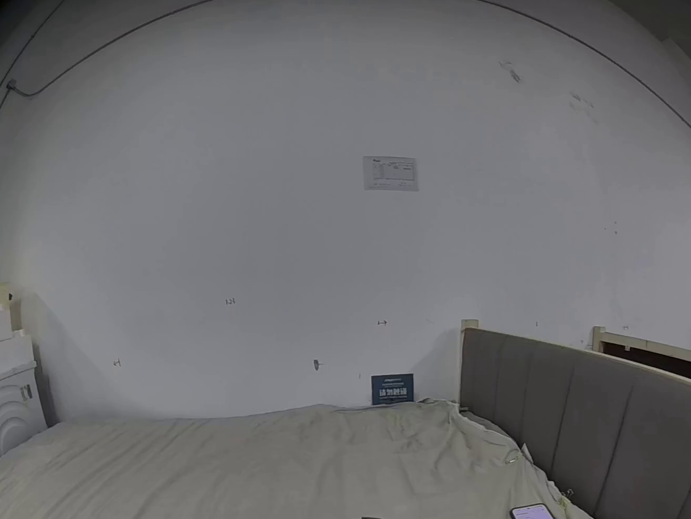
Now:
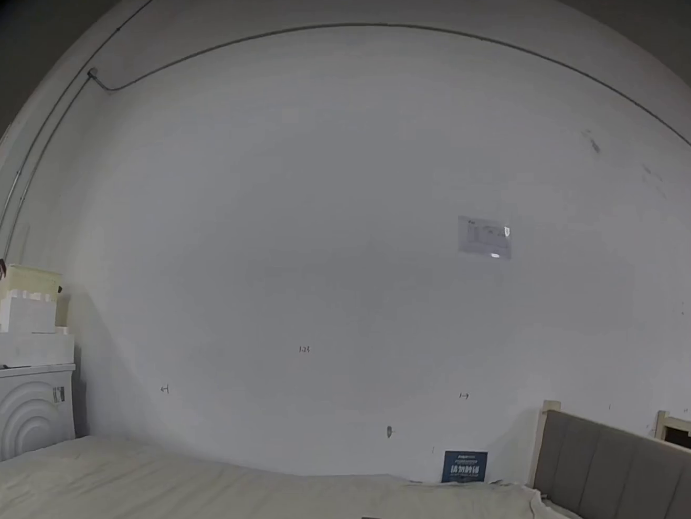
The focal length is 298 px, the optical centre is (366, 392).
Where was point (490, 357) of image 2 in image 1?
[404, 285]
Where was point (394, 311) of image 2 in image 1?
[307, 253]
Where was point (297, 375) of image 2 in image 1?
[228, 325]
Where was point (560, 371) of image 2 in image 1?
[478, 291]
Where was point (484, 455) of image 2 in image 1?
[410, 377]
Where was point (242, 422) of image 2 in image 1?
[187, 377]
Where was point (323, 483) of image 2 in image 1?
[261, 418]
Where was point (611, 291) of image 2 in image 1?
[530, 212]
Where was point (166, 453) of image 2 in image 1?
[126, 420]
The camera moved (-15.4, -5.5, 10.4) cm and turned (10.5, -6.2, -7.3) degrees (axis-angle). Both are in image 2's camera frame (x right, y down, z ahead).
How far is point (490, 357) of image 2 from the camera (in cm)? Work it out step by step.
Match in image 1: (404, 285)
Lens distortion: too large to triangulate
Depth by eye ≈ 106.2 cm
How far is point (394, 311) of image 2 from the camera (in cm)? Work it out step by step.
Match in image 1: (307, 253)
Lens distortion: too large to triangulate
Depth by eye ≈ 106.1 cm
